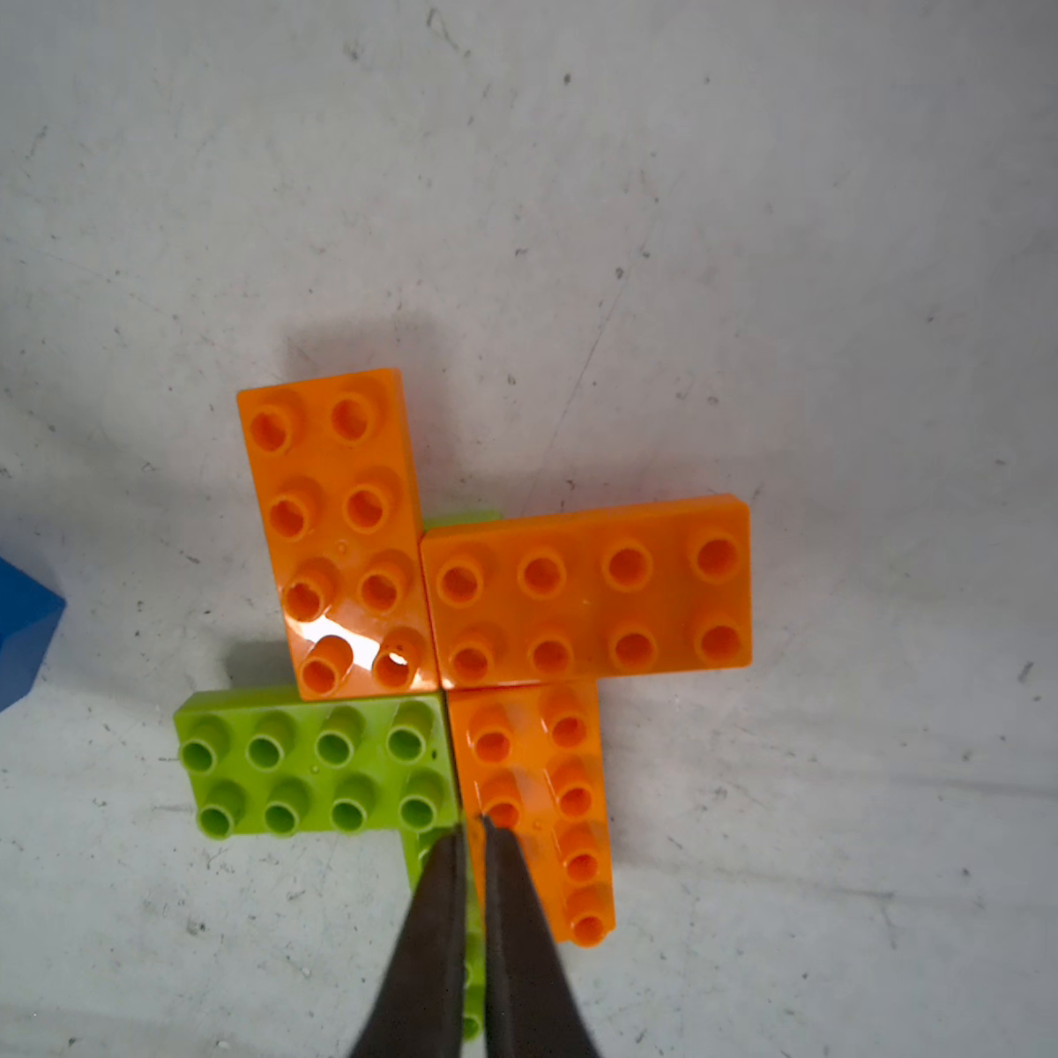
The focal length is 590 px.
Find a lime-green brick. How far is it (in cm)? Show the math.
Pixel: (292, 765)
Edge pixels: (182, 765), (449, 754)
Size in the image = √((449 − 182)² + (765 − 754)²) = 267 px
Physical size ≈ 6.0 cm
Depth = focal length × physical size ÷ size in the image = 590 × 6.0 ÷ 267 = 13.3 cm
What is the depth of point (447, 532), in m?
0.119
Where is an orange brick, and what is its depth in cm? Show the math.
Pixel: (327, 435)
Edge pixels: (317, 380), (367, 696)
Size in the image = √((367 − 317)² + (696 − 380)²) = 320 px
Physical size ≈ 6.2 cm
Depth = focal length × physical size ÷ size in the image = 590 × 6.2 ÷ 320 = 11.4 cm
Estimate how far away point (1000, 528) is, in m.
0.126
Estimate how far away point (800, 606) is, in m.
0.134
